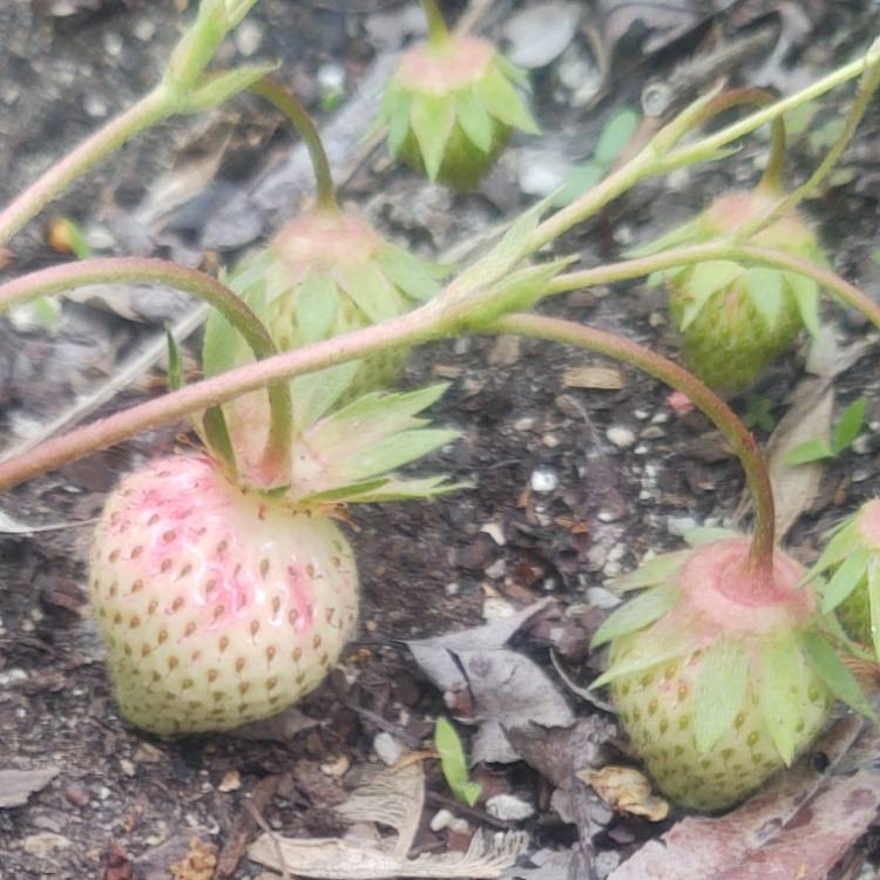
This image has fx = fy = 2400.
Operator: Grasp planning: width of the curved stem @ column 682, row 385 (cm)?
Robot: 0.2 cm
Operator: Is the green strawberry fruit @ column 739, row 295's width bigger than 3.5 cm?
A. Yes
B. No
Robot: B
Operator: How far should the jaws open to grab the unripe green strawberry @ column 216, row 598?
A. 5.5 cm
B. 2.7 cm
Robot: B
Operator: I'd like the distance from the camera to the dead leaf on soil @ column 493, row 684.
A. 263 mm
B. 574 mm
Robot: A
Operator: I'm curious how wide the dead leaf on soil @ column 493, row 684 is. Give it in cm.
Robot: 1.5 cm
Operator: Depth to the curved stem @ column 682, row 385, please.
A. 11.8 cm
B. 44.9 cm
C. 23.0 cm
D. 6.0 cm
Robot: C
